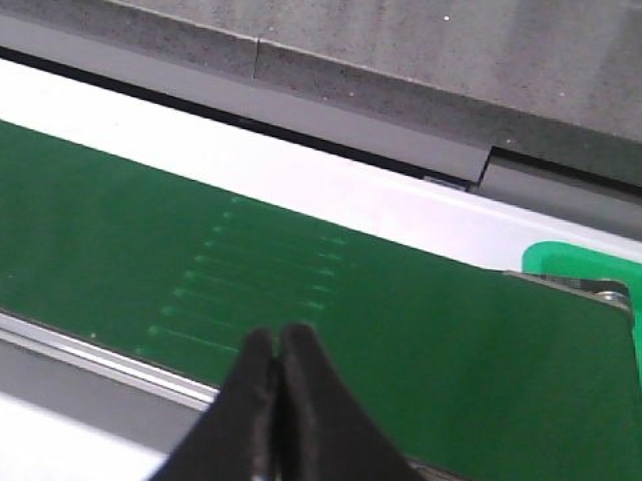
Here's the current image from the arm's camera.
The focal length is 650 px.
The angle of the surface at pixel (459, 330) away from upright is 89°.
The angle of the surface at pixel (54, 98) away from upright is 90°.
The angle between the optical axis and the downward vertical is 50°.
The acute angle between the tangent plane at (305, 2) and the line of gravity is 90°.
